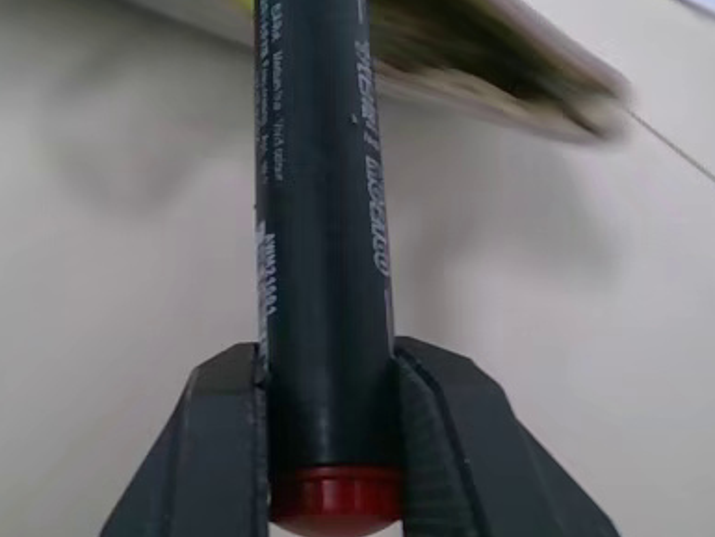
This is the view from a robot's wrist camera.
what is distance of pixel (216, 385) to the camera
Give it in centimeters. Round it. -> 8 centimeters
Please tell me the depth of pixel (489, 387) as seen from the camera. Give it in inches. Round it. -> 3 inches
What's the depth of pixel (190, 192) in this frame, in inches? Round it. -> 8 inches
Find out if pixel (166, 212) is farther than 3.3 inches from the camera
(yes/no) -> yes
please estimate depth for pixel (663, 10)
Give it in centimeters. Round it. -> 38 centimeters
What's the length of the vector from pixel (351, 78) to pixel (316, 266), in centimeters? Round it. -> 3 centimeters
